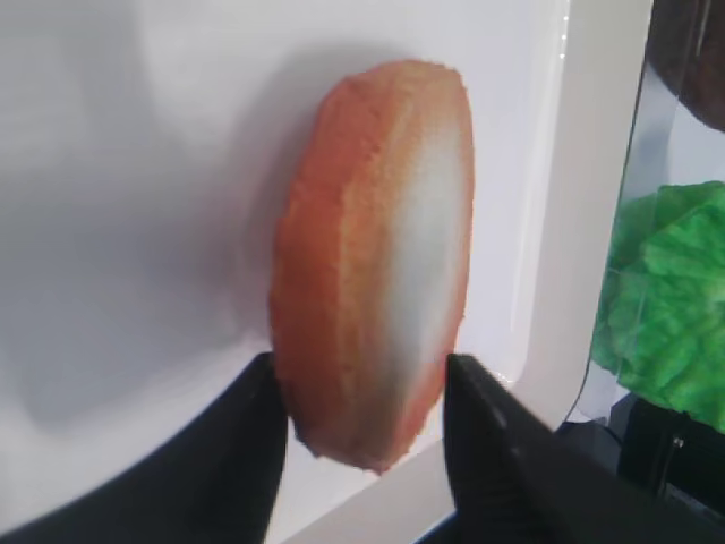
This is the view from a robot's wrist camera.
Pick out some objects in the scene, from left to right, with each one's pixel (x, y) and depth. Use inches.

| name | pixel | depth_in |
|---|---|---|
| white tray | [150, 149] | 4.7 |
| green lettuce | [659, 328] | 9.7 |
| brown round object | [685, 48] | 7.4 |

